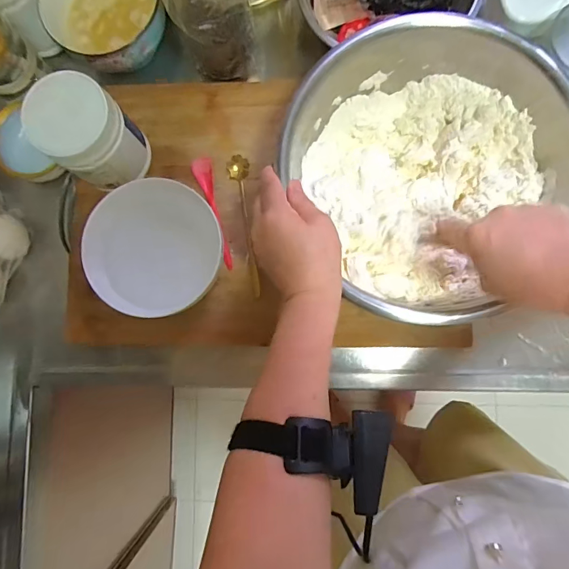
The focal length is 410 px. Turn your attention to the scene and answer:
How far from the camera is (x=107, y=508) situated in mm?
918

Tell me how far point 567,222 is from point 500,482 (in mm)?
230

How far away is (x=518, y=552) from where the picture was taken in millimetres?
245

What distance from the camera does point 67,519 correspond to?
2.719 feet

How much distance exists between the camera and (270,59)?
59.8 centimetres

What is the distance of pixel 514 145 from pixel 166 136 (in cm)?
40.2

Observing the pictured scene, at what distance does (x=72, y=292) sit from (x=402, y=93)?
0.453m

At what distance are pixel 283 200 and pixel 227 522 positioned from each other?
0.243 metres

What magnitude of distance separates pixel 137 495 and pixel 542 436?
1.177m

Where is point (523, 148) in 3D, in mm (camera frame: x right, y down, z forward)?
(254, -144, 435)

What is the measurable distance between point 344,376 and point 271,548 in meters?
0.278

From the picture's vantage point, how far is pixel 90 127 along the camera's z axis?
390mm

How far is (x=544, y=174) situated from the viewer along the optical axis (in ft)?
1.371

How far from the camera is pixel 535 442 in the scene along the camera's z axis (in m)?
1.264

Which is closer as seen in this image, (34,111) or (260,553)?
(260,553)

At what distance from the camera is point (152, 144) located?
50.5 centimetres

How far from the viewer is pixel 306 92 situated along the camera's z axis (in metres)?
0.390

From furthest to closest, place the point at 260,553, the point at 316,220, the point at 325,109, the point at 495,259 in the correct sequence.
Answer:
the point at 325,109
the point at 316,220
the point at 495,259
the point at 260,553

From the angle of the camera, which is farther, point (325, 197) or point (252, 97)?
point (252, 97)

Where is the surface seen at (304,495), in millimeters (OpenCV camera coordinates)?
(13, 138, 268)

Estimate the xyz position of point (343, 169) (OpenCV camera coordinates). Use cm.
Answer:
(6.6, -13.0, 46.1)

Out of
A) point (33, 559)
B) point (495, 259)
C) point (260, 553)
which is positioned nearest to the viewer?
point (260, 553)

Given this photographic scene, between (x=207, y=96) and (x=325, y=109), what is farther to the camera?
(x=207, y=96)
